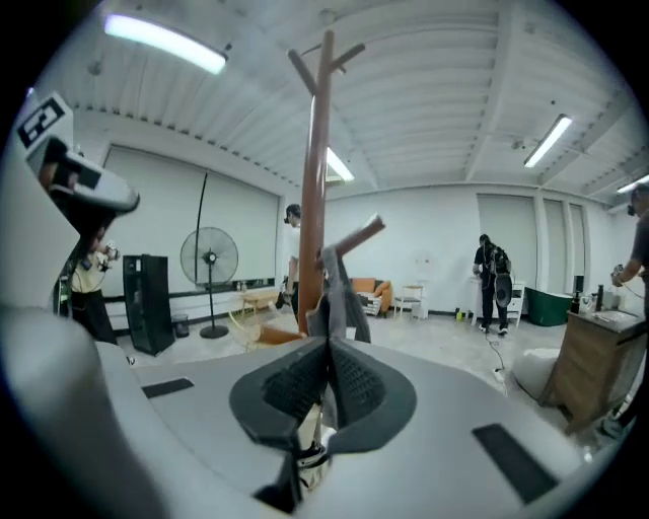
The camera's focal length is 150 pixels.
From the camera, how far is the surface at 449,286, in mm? Its depth is about 3031 mm.
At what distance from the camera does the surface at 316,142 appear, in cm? Maybe 18.3 cm.
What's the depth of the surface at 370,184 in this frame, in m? Around 3.940 m.
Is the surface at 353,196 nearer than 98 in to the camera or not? no
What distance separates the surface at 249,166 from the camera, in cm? It's about 305.8 cm away.
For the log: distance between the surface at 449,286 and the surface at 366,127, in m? Around 3.704 m.
